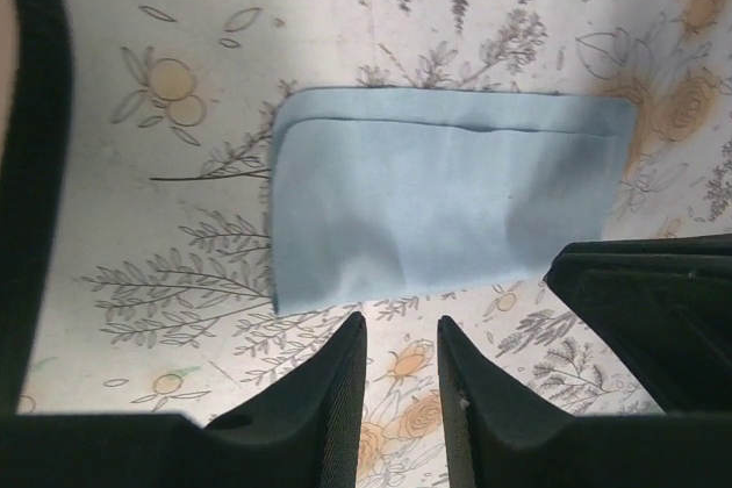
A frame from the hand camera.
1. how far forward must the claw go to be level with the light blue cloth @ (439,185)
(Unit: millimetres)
Roughly 44 millimetres.
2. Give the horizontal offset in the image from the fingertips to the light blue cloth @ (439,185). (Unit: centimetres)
I'd say 1.2 centimetres right.
